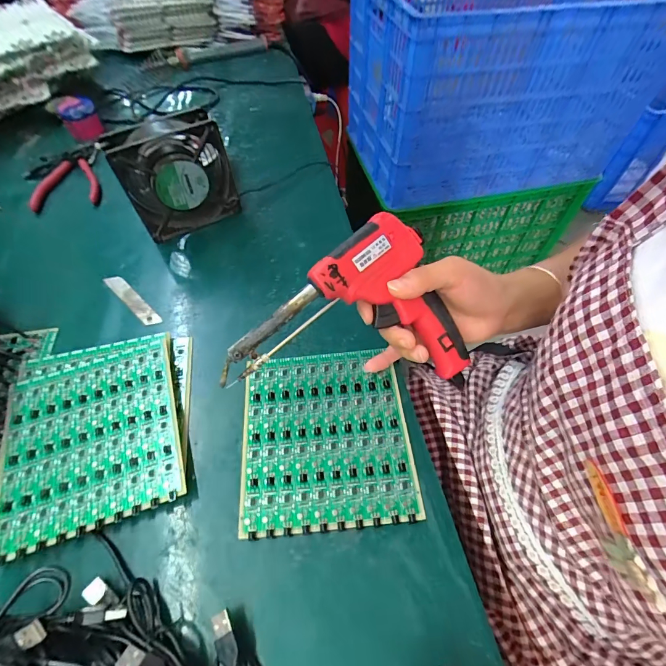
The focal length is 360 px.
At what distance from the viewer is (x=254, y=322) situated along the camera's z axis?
39.5 cm

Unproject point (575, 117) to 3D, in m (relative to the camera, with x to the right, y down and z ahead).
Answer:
(0.585, -0.519, 0.876)

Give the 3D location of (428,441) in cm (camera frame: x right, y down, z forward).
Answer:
(10.7, 12.1, 40.4)

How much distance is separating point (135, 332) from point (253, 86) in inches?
21.55

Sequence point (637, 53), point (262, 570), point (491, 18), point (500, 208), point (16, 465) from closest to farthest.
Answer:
point (262, 570), point (16, 465), point (491, 18), point (637, 53), point (500, 208)

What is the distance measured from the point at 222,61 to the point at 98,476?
0.625 metres

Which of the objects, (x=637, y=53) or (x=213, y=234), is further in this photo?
(x=637, y=53)

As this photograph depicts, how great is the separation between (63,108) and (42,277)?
0.289 m

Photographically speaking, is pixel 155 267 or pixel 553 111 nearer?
pixel 155 267

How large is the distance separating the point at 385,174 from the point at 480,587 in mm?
927

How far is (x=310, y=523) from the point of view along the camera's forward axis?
27.8 cm

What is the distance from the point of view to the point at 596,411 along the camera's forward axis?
0.212 metres

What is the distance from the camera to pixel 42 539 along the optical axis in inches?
10.54

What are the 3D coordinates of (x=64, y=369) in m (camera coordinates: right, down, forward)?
(-0.260, 0.035, 0.352)

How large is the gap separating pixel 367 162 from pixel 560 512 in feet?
3.439

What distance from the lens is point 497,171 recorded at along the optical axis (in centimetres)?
96.2

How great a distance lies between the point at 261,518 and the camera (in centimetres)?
28.1

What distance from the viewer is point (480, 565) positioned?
13.16 inches

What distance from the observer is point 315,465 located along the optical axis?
30.2 centimetres

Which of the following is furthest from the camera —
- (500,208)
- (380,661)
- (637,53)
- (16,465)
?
(500,208)

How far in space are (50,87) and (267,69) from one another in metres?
0.360

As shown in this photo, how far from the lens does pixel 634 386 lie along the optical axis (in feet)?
0.617

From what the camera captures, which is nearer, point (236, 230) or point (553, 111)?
point (236, 230)
